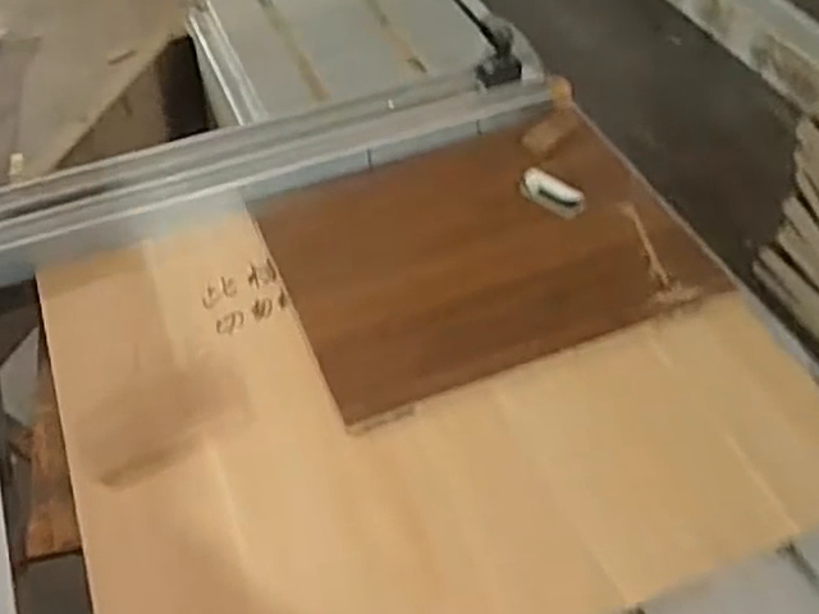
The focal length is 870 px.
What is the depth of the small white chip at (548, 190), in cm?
99.0
